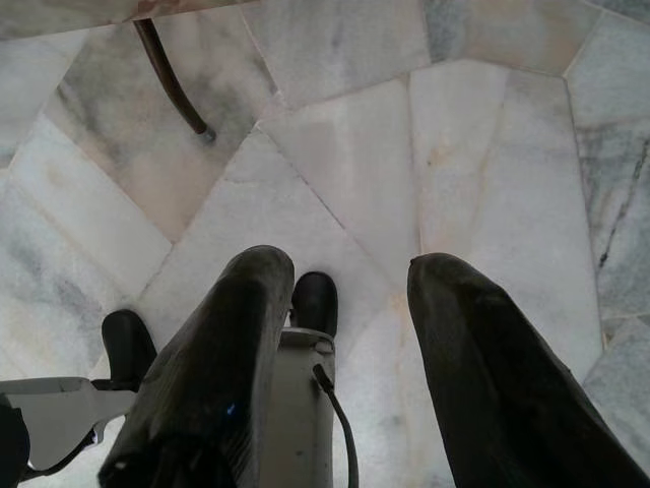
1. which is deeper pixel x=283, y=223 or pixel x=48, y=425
Pixel x=283, y=223
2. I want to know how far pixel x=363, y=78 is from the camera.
~0.645m
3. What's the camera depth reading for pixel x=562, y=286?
~0.632m
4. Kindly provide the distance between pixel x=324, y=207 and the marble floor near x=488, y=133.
~0.280m
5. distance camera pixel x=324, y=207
~0.650m
